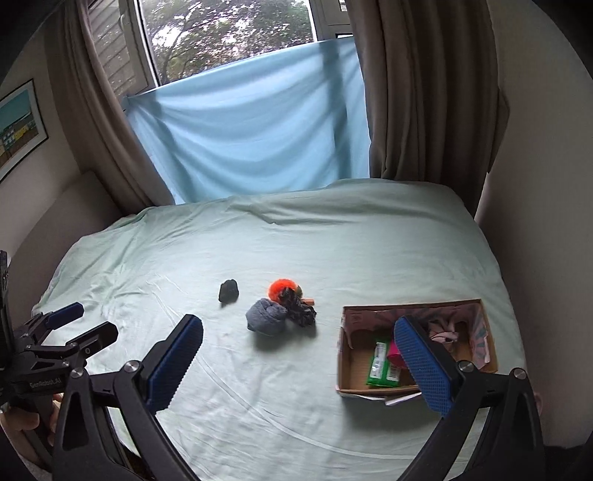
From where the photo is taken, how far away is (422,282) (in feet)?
1.751

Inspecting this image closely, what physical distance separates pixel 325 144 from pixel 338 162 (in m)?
0.112

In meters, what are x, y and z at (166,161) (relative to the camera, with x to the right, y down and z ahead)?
(-0.787, -0.557, 1.128)

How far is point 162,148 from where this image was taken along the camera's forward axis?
1061mm

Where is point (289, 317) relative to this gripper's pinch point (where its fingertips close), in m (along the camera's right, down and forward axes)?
(-0.020, 0.123, 0.426)

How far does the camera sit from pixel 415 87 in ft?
1.806

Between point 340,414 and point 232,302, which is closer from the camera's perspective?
point 340,414

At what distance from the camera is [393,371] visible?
386 mm

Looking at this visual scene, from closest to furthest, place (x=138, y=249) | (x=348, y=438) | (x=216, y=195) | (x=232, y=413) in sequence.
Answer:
(x=348, y=438)
(x=232, y=413)
(x=138, y=249)
(x=216, y=195)

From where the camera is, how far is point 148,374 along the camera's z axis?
0.062 m

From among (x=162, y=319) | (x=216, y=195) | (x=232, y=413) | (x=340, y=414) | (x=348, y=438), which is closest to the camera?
(x=348, y=438)

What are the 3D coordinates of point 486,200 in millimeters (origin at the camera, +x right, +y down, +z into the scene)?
(813, -231, 702)

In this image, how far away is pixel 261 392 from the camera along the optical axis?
0.434m

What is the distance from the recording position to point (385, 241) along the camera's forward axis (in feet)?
2.145

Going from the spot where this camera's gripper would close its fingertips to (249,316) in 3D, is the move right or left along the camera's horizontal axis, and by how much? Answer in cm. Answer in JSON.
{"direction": "left", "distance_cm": 11.1}

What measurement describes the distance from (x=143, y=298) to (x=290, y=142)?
3.046 ft

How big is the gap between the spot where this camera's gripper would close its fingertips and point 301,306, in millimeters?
389

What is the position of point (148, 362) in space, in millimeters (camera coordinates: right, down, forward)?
(-59, 43, 69)

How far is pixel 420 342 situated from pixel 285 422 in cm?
43.4

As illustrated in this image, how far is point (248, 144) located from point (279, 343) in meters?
0.940

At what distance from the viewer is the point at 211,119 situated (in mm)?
935

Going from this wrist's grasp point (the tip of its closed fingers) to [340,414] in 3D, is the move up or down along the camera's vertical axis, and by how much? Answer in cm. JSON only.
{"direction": "down", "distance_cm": 28.8}

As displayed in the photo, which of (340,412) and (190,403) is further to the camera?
(190,403)

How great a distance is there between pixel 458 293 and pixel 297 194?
637mm

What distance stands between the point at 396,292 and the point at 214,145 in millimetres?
1079

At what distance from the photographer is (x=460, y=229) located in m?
0.612

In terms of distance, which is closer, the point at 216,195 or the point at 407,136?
the point at 407,136
